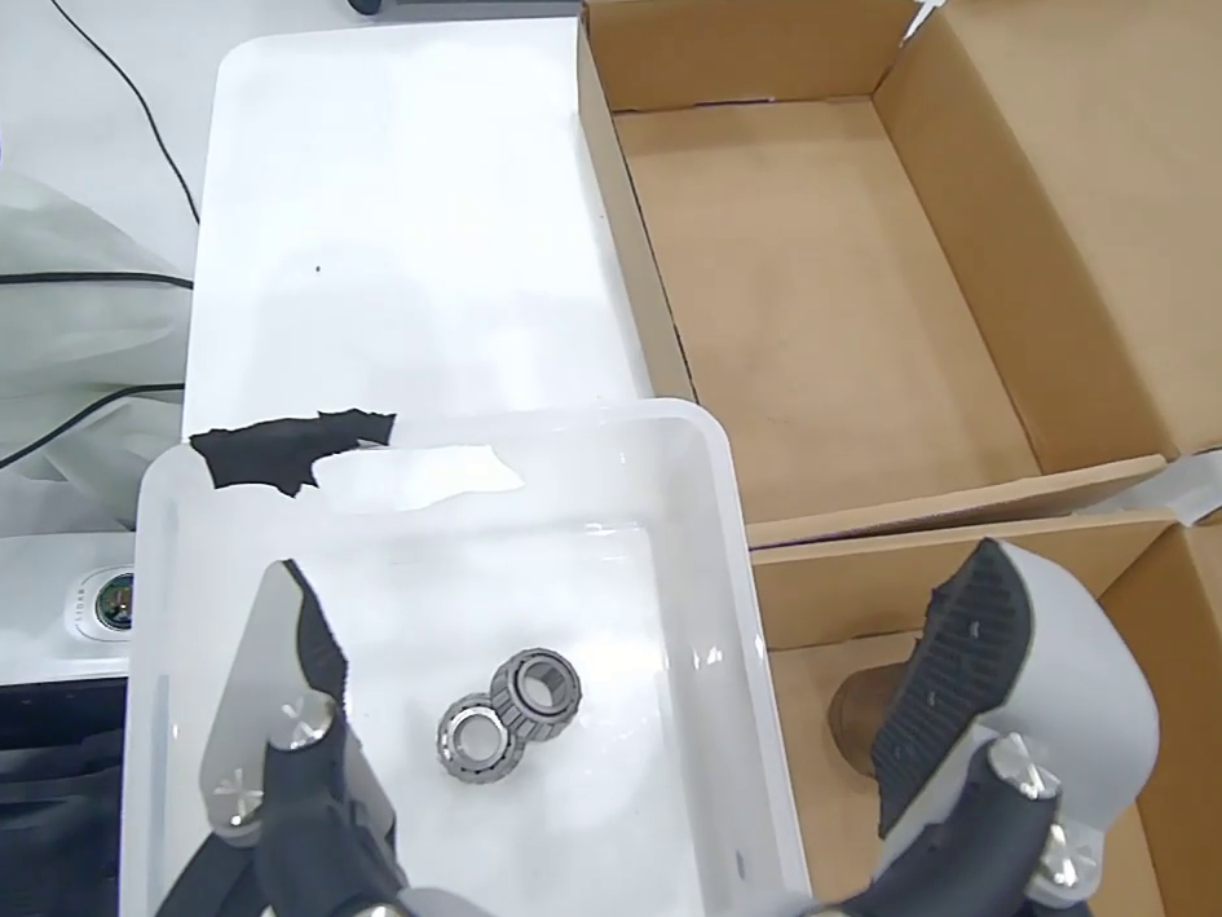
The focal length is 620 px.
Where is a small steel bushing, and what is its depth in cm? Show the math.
Position in the image: (534, 687)
Edges: (500, 717), (574, 669)
Size in pixels = sqrt((574 - 500)^2 + (717 - 669)^2) = 88 px
Actual size ≈ 3.5 cm
Depth = focal length * actual size / size in pixels = 620 * 3.5 / 88 = 24.7 cm
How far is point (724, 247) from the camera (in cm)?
35.3
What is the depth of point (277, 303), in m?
0.33
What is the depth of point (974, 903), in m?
0.06
